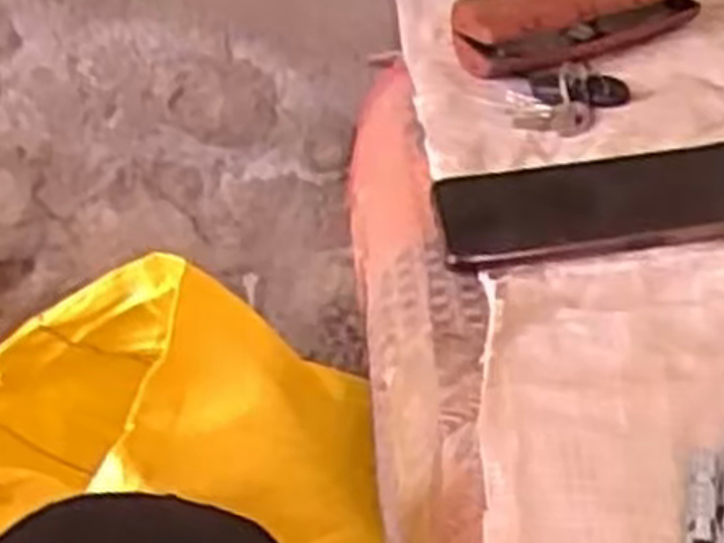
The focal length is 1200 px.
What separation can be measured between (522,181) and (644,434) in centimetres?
21.5

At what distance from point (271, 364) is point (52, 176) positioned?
1.009ft

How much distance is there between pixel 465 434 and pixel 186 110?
0.468 meters

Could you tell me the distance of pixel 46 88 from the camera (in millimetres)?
843

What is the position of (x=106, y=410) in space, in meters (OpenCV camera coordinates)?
(-0.147, 0.081, 0.728)

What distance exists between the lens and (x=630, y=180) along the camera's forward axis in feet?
1.963

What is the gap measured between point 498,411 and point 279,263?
0.509m

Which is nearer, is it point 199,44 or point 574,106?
point 574,106

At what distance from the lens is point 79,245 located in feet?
2.992

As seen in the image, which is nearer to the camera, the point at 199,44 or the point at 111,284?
the point at 111,284

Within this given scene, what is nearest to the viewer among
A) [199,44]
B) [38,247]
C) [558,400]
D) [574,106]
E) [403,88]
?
[558,400]

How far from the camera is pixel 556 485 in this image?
399 millimetres

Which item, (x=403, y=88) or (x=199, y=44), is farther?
(x=199, y=44)

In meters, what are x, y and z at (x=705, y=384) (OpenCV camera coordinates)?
(0.130, 0.043, 0.440)

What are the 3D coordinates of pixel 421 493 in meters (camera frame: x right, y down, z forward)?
(0.022, 0.082, 0.444)

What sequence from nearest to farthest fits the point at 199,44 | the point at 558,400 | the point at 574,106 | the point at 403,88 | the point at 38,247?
the point at 558,400 → the point at 574,106 → the point at 403,88 → the point at 199,44 → the point at 38,247

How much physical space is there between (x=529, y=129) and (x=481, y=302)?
0.165m

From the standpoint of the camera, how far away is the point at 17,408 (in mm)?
722

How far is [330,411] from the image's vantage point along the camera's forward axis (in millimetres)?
672

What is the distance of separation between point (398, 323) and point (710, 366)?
15.1cm

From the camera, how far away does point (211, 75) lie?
84.4 cm

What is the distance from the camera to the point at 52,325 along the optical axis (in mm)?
683

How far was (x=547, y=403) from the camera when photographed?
42.9cm
